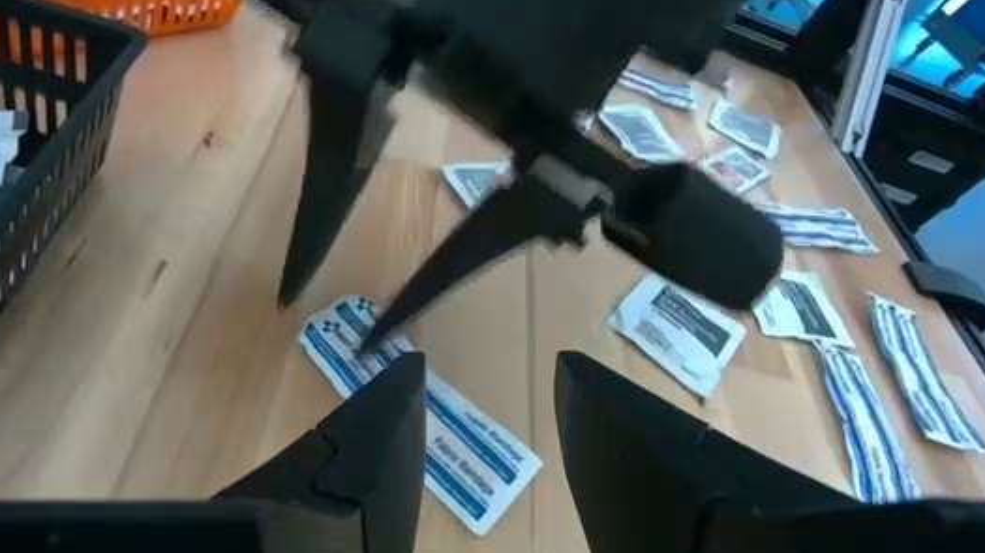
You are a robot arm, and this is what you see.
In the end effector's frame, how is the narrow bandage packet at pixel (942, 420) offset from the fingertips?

23.2 centimetres to the right, 10.8 centimetres down, 15.3 centimetres forward

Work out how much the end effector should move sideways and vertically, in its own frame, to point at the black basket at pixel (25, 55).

15.2 centimetres to the left, 5.7 centimetres up

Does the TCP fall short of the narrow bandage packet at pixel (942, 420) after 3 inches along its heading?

Yes

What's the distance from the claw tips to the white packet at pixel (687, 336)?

19.1 centimetres

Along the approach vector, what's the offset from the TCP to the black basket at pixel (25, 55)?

12.1 centimetres

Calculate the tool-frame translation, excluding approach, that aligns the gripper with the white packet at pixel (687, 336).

10.1 centimetres to the right, 6.2 centimetres down

